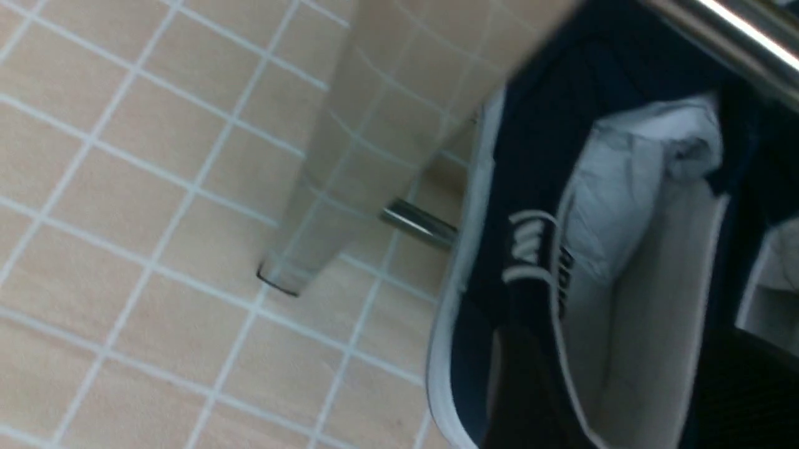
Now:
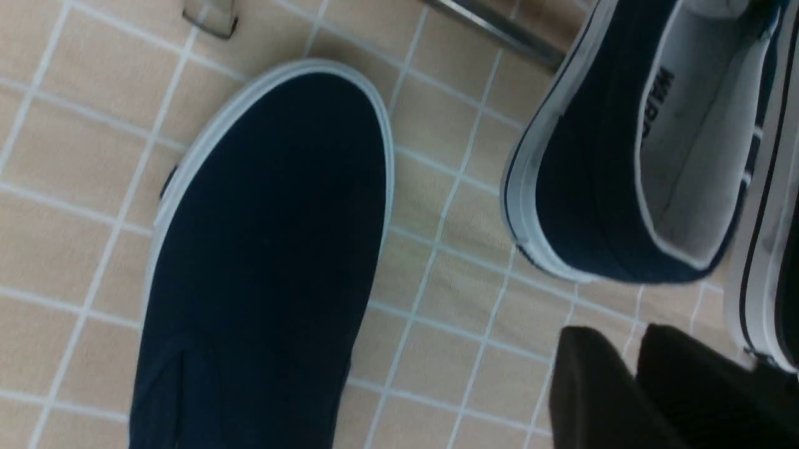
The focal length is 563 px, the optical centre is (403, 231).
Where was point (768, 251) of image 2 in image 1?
out of view
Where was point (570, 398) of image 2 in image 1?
on the gripper
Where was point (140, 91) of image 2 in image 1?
[208, 348]
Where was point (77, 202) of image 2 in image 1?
out of view
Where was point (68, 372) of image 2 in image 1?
out of view
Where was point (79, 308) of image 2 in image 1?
out of view
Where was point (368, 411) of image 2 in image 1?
out of view
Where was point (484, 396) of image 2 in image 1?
out of view
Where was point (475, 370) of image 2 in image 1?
out of view
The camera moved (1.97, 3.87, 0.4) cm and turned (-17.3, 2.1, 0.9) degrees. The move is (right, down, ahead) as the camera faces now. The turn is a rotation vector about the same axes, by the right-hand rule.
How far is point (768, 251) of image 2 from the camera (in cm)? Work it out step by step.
Match in image 1: out of view, so can't triangulate
Depth by eye ≈ 26.3 cm
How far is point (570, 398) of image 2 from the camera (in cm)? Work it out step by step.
Match in image 1: it moves with the camera, so can't triangulate
Depth by eye ≈ 10.1 cm
